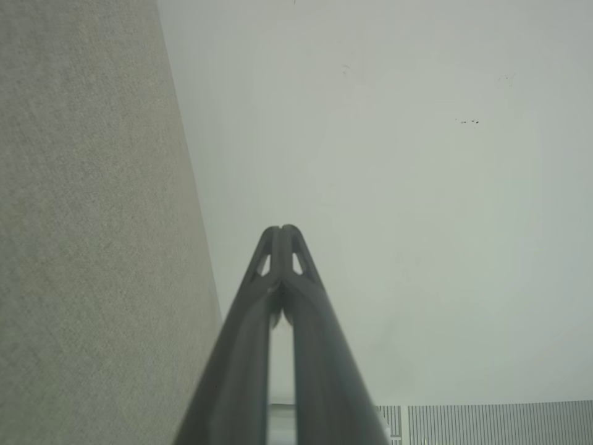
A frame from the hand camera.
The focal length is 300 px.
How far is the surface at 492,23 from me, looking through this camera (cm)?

~49.8 cm

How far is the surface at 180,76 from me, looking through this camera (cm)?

~53.3 cm

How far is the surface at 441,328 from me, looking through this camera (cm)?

~90.7 cm

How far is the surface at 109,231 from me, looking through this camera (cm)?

~21.7 cm

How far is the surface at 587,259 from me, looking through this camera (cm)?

~76.5 cm

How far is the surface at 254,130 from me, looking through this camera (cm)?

~59.3 cm

